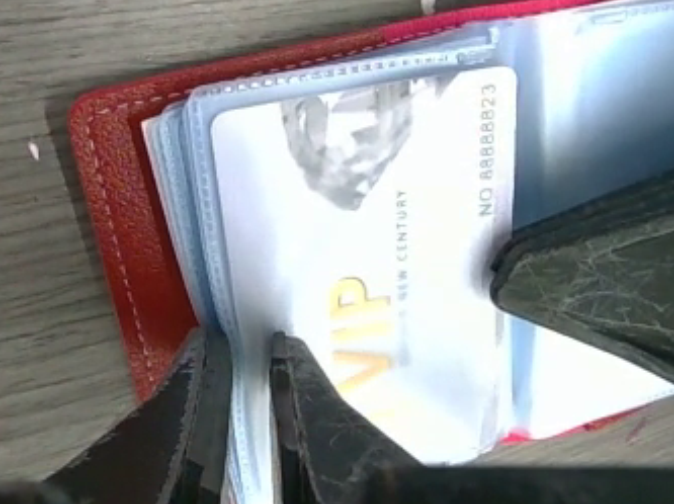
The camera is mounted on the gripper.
Gripper pointing at the red cover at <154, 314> with under 4cm of offset from its axis? Answer in JSON.
Answer:
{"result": true}
How far is the pale printed credit card at <367, 195> laterally from where the fingertips are? Give it in cm. Answer in JSON. Use signs: + is right.
Answer:
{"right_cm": 2.2}
How much approach distance remains between the fingertips and the pale printed credit card at <367, 195>? Give it in cm. Answer in JSON.
Answer:
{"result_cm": 2.0}
